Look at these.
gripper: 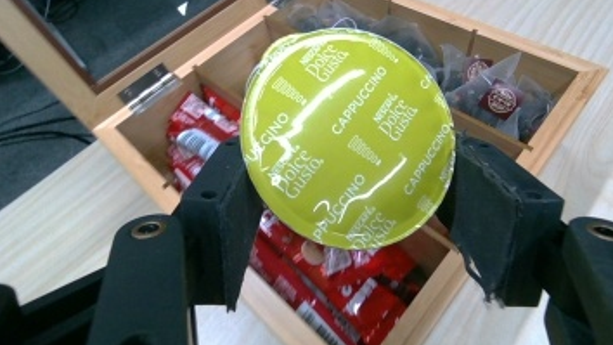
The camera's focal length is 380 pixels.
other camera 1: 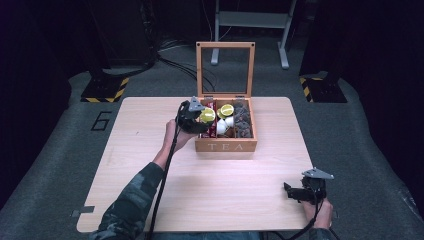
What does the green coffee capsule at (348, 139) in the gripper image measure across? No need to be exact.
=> approximately 5 cm
